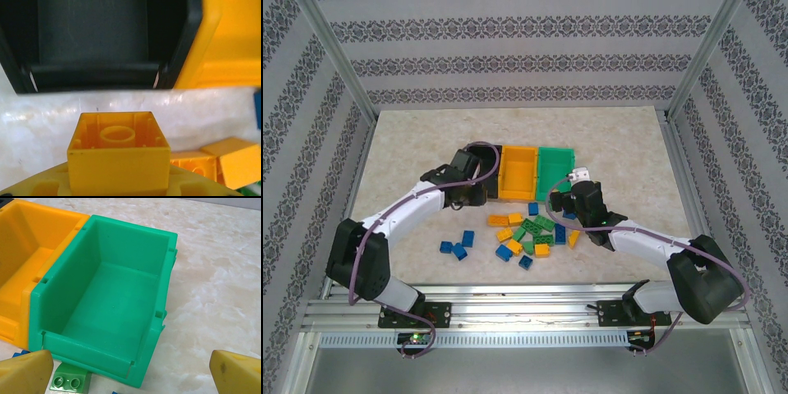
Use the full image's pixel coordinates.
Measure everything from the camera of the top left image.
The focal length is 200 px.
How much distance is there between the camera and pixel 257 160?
7.15 inches

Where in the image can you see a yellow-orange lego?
(117, 146)

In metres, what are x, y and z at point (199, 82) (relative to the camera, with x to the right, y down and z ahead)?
(0.055, -0.012, 0.166)

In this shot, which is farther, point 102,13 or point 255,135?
point 255,135

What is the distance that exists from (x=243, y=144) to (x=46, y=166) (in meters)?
0.179

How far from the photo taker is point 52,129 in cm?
17.8

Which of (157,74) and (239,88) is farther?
(239,88)

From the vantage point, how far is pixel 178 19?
0.130 m

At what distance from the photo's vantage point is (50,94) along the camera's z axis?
177mm

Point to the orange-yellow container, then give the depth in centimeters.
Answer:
[244,30], 21.0 centimeters

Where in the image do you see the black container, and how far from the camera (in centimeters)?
(91, 25), 18.1 centimeters

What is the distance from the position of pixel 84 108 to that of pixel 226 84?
12.4 cm

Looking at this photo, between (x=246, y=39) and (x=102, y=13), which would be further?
(x=246, y=39)

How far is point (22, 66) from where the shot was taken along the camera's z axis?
12.8cm

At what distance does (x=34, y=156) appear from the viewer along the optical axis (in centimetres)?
17.5

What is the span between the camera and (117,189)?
61mm

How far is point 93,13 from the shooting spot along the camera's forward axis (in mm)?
181

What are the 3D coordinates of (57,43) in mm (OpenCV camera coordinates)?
(-65, -48, 175)

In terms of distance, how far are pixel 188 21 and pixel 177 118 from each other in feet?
0.340

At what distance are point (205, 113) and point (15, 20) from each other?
0.592ft
